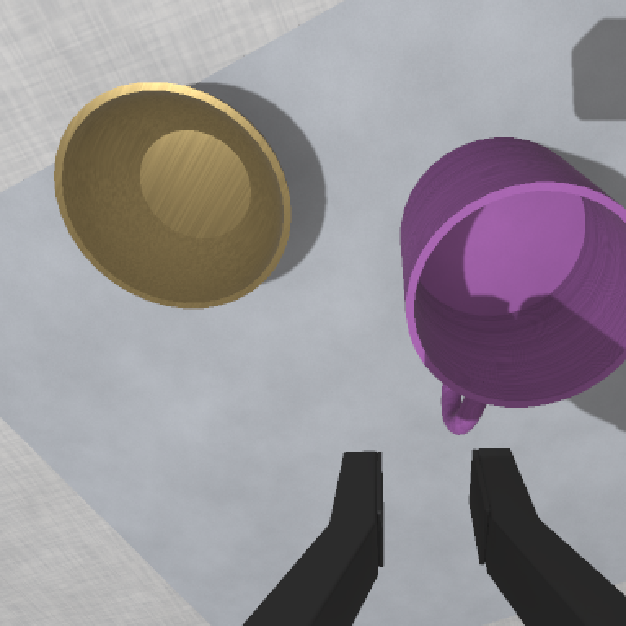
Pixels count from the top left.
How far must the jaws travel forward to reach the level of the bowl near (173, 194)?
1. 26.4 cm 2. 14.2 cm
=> 2
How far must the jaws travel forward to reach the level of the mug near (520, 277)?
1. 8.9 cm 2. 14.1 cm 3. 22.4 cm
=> 2
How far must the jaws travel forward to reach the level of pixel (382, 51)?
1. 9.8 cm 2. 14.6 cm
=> 2
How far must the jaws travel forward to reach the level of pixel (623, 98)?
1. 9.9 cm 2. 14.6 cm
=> 2
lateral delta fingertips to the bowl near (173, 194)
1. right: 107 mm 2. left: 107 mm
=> 2
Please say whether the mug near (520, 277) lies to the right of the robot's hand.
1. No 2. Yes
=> 2
